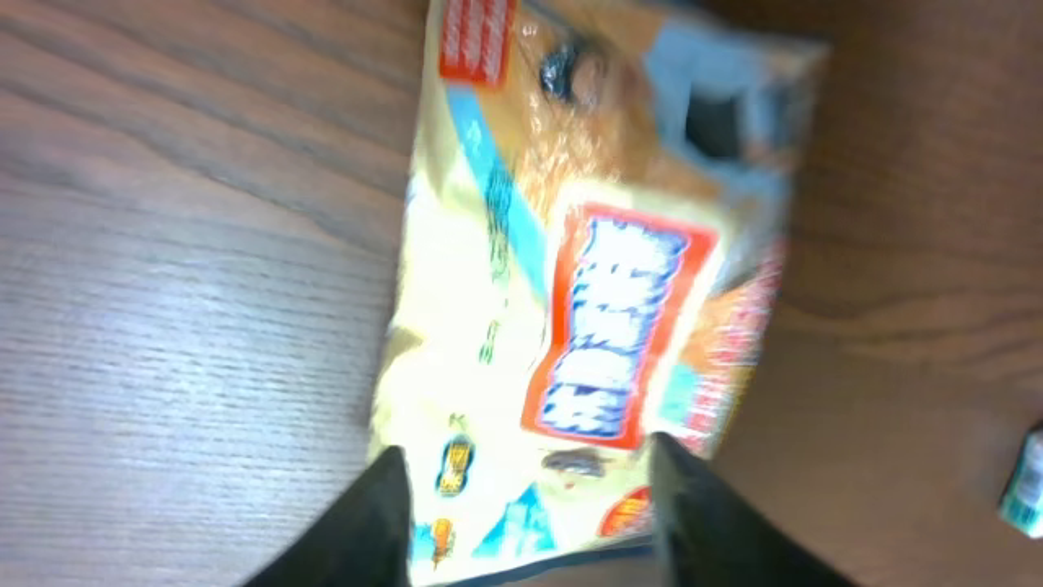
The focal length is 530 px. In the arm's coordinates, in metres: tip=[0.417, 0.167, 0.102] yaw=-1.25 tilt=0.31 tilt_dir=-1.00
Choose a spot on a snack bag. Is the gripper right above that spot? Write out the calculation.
Snack bag: pixel (613, 113)
Going straight down, the gripper lands at: (441, 316)
Error right in the picture: about 0.045 m
Error up in the picture: about 0.062 m
Picture right, in the arm's axes = (cos(yaw), sin(yaw)) = (cos(-1.25), sin(-1.25)) = (0.315, -0.949)
Picture up, in the arm's axes = (-sin(yaw), cos(yaw)) = (0.949, 0.315)
Move = error right * picture right + error up * picture up = 0.045 * (0.315, -0.949) + 0.062 * (0.949, 0.315) = (0.073, -0.023) m
Target = tip + move = (0.417, 0.167) + (0.073, -0.023) = (0.490, 0.144) m
Length of the move = sqrt(0.073^2 + (-0.023)^2) = 0.077 m
Lined up (within 0.02 m)? 0.077 >= 0.02, so no
